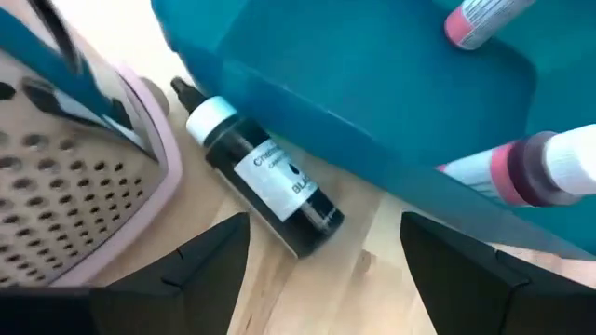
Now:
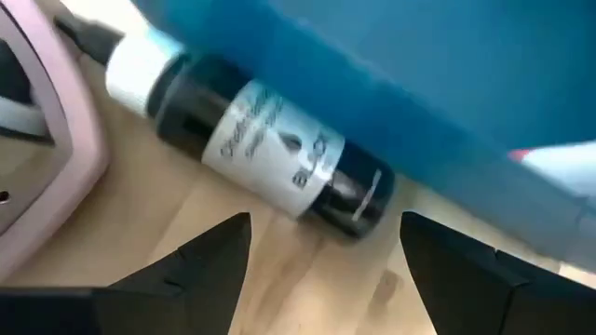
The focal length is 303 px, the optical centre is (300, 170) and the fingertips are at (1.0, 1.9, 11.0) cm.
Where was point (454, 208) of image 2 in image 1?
[404, 204]
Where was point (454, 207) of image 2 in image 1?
[404, 202]
